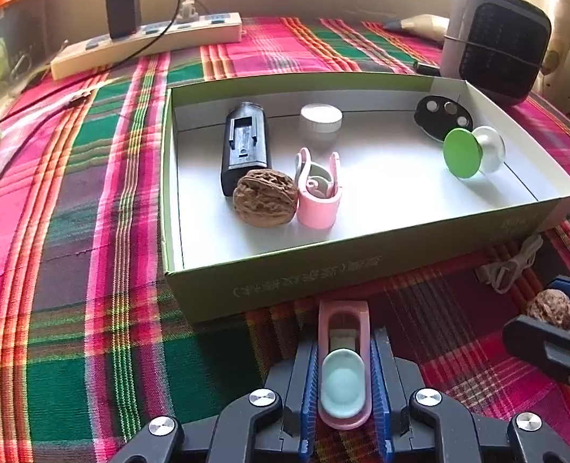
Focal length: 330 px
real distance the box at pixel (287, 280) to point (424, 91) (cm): 20.8
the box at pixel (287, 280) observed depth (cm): 12.0
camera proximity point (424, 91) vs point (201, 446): point (201, 446)
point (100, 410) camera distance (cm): 10.2
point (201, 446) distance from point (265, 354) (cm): 5.8
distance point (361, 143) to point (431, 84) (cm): 9.3
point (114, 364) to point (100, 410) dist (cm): 2.1
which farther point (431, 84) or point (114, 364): point (431, 84)
